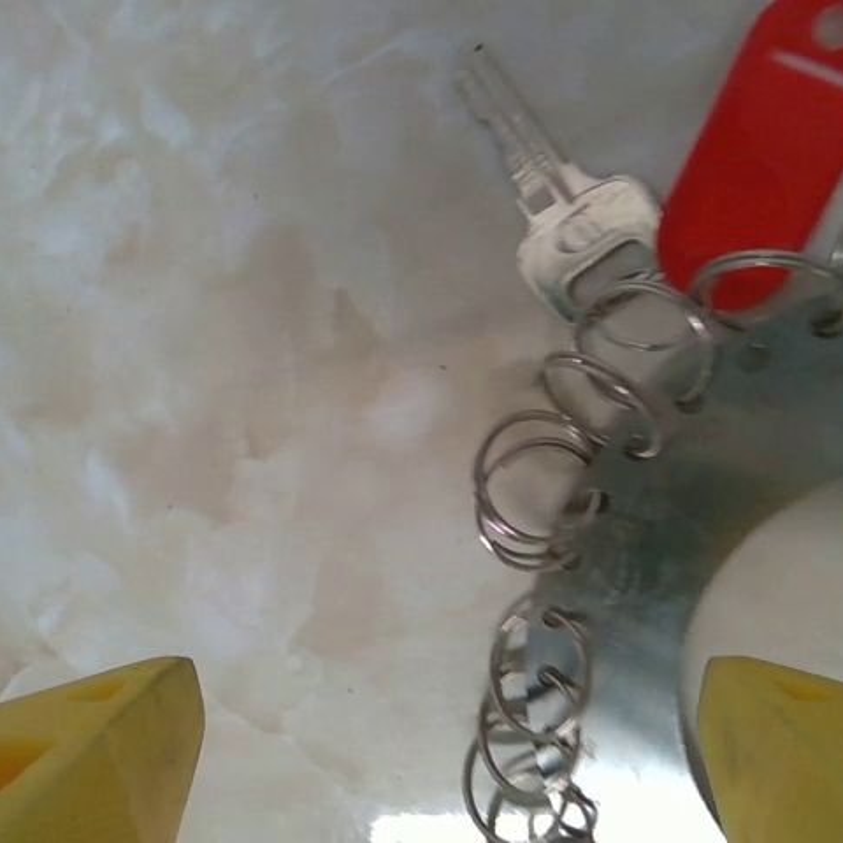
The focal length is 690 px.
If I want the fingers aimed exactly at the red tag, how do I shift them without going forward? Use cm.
5.3 centimetres right, 7.3 centimetres up
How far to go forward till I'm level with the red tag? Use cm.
approx. 4.4 centimetres
